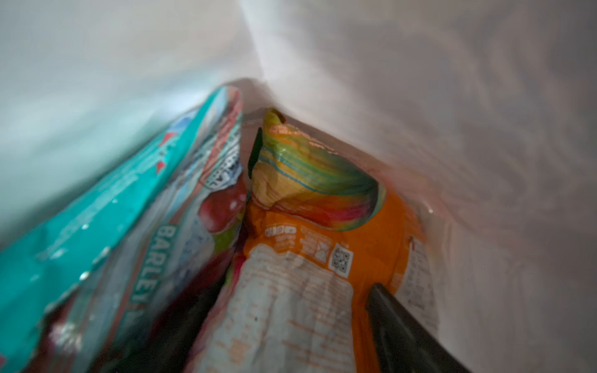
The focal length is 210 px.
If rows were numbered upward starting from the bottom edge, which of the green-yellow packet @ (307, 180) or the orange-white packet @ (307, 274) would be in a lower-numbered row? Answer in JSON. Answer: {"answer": "the orange-white packet"}
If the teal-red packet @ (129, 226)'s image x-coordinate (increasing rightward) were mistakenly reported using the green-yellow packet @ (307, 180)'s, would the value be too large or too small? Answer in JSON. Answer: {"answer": "too large"}
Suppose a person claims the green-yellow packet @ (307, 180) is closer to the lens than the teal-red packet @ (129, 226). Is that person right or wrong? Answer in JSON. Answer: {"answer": "wrong"}
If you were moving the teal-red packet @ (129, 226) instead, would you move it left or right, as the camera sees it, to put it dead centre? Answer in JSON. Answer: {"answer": "right"}
